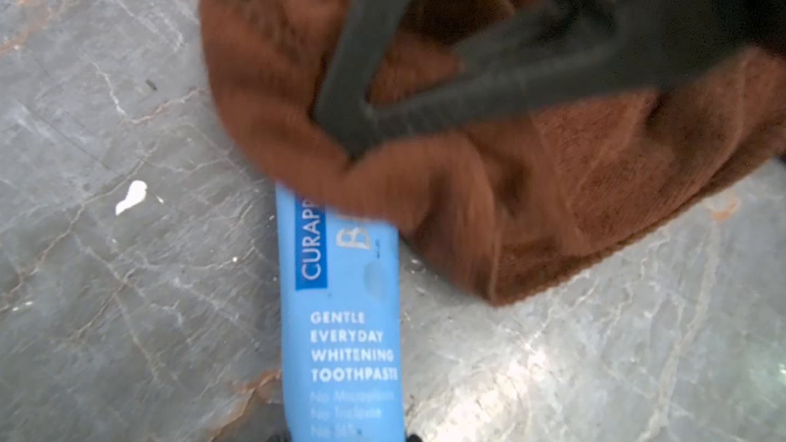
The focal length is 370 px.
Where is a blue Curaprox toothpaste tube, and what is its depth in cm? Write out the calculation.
Pixel: (339, 263)
Edge pixels: (283, 378), (400, 376)
Span in the image = √((400 - 283)² + (378 - 376)²) = 117 px
Real span ≈ 2.8 cm
Depth = focal length × real span / span in the image = 370 × 2.8 / 117 = 8.9 cm
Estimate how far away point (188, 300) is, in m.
0.108
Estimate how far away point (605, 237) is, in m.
0.121
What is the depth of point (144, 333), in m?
0.104
